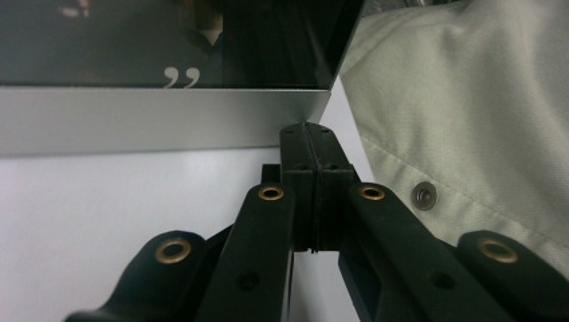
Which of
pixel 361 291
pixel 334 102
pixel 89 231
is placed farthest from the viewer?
pixel 334 102

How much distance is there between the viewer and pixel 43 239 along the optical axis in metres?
0.089

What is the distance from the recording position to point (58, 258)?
8.8cm

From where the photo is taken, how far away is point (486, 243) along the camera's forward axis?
6.0 cm

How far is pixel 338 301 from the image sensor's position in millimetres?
101

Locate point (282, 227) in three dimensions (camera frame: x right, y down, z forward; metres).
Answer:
(0.000, 0.014, 0.063)

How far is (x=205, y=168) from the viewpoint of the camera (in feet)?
0.325

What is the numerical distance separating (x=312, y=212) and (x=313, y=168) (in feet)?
0.041

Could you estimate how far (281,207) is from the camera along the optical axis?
0.069 meters

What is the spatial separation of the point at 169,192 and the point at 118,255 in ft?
0.081

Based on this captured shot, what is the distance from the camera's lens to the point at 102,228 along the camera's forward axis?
3.68 inches

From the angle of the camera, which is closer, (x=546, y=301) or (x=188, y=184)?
(x=546, y=301)

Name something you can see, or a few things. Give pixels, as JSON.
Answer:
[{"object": "pale sleeve", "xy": [470, 101]}]

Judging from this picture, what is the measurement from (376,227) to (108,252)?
8.2cm

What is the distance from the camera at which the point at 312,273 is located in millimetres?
102

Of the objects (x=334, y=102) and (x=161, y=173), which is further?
(x=334, y=102)

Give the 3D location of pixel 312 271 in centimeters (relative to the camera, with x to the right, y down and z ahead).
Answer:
(1.0, 3.9, 10.2)

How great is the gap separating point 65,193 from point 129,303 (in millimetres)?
68
